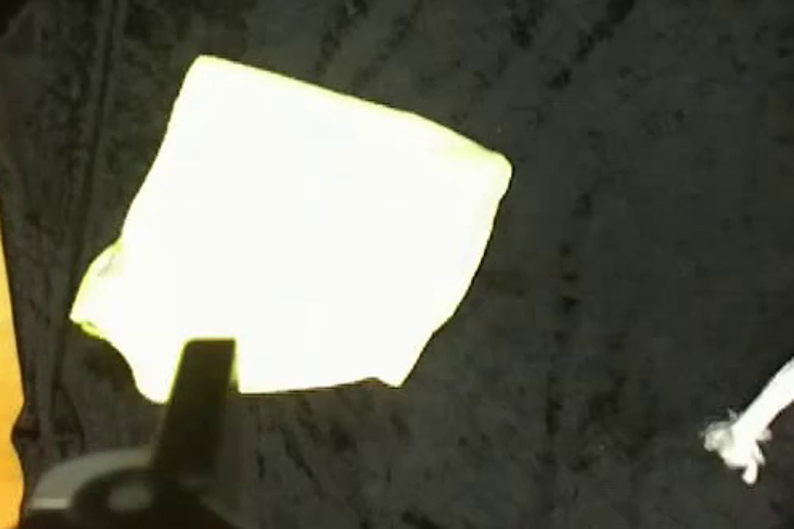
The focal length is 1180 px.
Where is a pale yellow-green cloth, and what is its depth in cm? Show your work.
Location: (299, 246)
Endpoints: (144, 186), (433, 331)
Apparent size = √((433 - 144)² + (331 - 186)²) = 323 px
Actual size ≈ 16.4 cm
Distance from the camera = focal length · actual size / apparent size = 1180 · 16.4 / 323 = 59.9 cm
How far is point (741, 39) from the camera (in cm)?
54.6
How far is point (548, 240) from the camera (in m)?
0.584
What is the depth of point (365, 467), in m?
0.628
